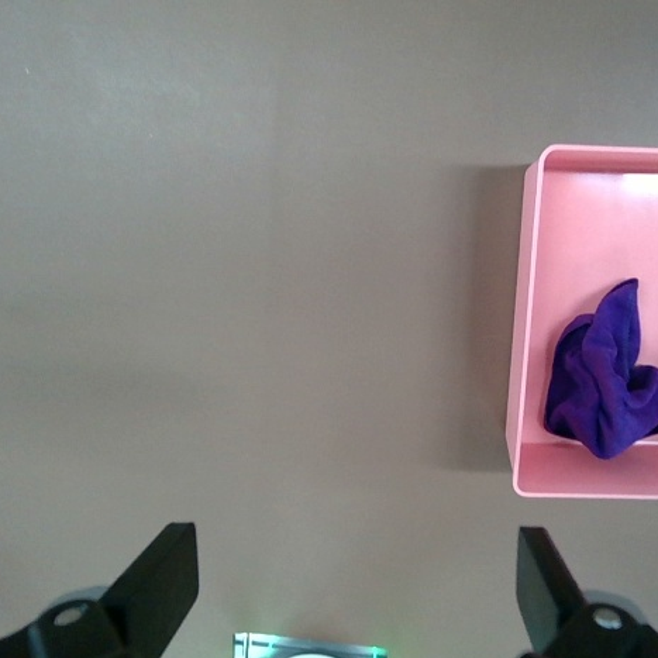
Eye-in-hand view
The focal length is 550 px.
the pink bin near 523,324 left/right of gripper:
right
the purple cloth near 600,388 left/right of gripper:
right
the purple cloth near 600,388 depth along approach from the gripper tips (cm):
36.3
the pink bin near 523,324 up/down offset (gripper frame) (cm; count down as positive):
-3.4
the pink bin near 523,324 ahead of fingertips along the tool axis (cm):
34.6
